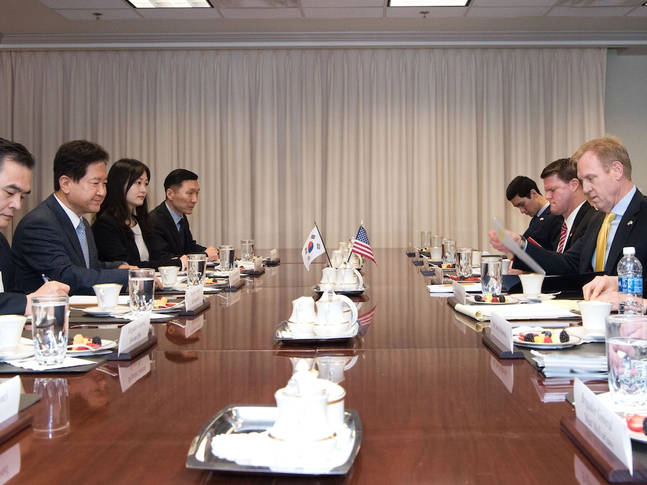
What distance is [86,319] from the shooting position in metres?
2.33

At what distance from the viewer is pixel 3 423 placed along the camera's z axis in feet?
3.84

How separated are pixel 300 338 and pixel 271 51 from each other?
6.56m

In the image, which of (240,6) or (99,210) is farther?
(240,6)

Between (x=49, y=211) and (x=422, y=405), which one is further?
(x=49, y=211)

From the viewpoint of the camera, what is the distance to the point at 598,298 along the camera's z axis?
2.41m

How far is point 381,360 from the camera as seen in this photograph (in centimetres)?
170

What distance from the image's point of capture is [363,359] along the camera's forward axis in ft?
5.60

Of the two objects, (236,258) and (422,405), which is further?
(236,258)

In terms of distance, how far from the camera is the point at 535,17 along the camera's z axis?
694 centimetres

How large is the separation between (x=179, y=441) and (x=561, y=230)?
4.61m

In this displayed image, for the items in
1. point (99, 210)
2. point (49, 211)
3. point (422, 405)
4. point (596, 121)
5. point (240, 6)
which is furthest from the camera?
point (596, 121)

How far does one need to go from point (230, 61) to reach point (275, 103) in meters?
0.71

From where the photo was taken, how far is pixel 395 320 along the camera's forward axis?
2328 mm

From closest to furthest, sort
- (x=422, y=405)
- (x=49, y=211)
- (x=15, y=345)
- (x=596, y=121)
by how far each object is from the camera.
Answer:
(x=422, y=405) < (x=15, y=345) < (x=49, y=211) < (x=596, y=121)

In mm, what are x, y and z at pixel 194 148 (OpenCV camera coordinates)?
(-1510, -1103, 8071)

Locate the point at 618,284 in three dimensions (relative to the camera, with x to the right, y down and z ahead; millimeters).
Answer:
(1086, 154, 2505)

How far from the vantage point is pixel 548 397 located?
1.35 meters

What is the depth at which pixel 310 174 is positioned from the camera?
807cm

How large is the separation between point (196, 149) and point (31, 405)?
6.97 meters

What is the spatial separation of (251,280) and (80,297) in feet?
3.55

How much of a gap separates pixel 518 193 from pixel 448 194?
1.90 m

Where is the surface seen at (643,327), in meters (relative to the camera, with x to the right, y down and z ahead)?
(0.59, 0.16, 1.26)
